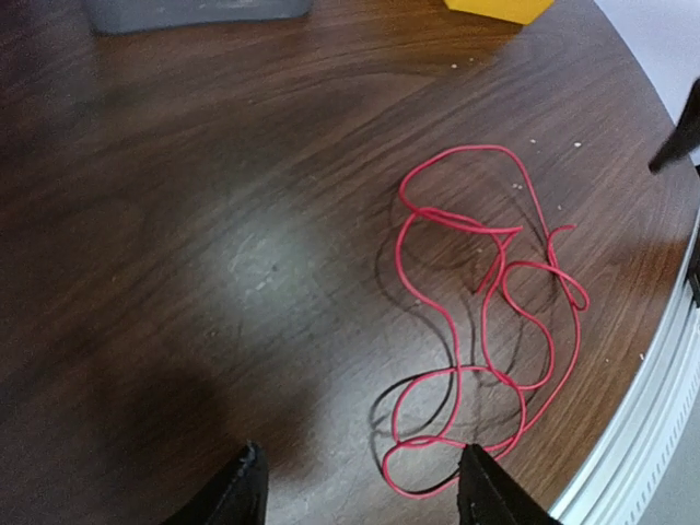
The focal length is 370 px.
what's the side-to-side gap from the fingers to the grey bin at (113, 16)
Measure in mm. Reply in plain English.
In the left-right direction, the grey bin at (113, 16) is displaced from the claw by 124 millimeters to the left.

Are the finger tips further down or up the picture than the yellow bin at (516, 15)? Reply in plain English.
The finger tips are further down in the picture.

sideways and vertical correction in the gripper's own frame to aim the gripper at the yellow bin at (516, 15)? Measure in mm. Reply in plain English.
To line the gripper up with the yellow bin at (516, 15) in its own frame, it should move 133 millimeters to the right and 189 millimeters up.

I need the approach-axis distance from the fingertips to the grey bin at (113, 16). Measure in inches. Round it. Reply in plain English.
The fingertips would come level with the grey bin at (113, 16) after a forward move of 4 inches.

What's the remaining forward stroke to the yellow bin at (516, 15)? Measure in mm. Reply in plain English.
In the pointing direction, the distance still to close between the jaws and the yellow bin at (516, 15) is 256 millimeters.

